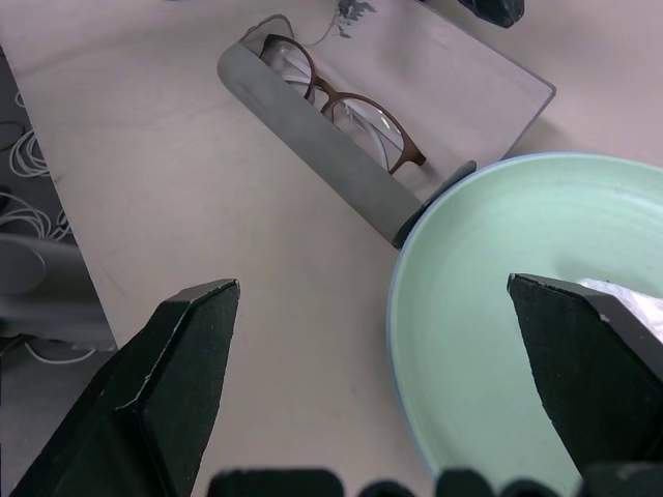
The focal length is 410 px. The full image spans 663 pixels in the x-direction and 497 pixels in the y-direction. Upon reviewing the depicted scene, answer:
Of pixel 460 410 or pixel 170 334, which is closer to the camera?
pixel 170 334

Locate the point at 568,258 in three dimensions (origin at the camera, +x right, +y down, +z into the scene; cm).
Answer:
(10.5, 0.4, 17.6)

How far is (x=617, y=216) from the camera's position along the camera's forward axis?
0.180 metres

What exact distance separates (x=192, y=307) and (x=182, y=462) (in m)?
0.026

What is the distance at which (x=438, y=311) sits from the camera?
0.526 feet

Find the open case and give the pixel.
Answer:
[310, 134]

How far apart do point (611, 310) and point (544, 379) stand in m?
0.022

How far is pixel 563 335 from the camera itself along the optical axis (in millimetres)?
78

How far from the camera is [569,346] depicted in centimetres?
7.6

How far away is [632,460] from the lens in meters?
0.062

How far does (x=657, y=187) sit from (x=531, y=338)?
0.139 m

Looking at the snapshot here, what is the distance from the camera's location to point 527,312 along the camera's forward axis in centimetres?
9.0

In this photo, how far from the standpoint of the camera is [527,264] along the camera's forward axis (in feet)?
0.574

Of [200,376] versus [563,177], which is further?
[563,177]

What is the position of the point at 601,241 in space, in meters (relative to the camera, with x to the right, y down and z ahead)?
(0.121, -0.003, 0.178)

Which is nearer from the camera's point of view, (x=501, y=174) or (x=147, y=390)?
(x=147, y=390)

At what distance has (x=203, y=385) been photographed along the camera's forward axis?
0.075 meters

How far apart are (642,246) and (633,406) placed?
5.82 inches

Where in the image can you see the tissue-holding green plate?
(496, 312)
